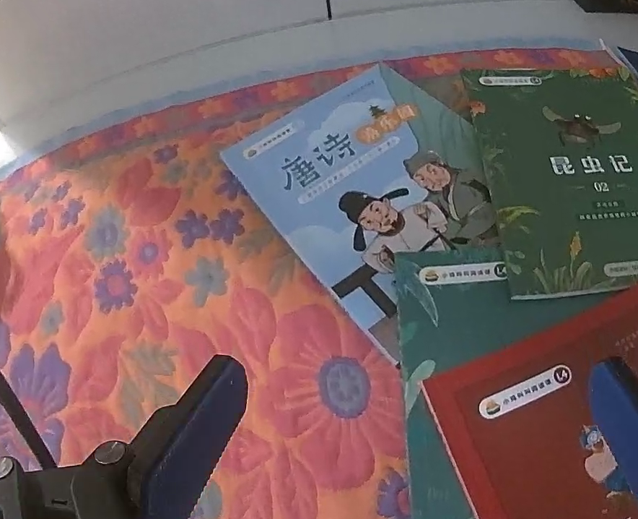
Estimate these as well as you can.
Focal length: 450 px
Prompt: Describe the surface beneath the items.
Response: They are lying on a brightly colored cloth with a floral pattern.

Prompt: Find the distance between the teal book at (455, 332) and the camera.
Response: 0.242 m

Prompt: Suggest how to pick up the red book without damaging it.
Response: Grip its edge gently, without bending the cover.

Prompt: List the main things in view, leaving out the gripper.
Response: Several illustrated books and a floral cloth.

Prompt: What's the distance to the spot at (517, 478) from the camera position?
Response: 0.195 m

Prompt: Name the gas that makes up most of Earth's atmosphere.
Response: Nitrogen.

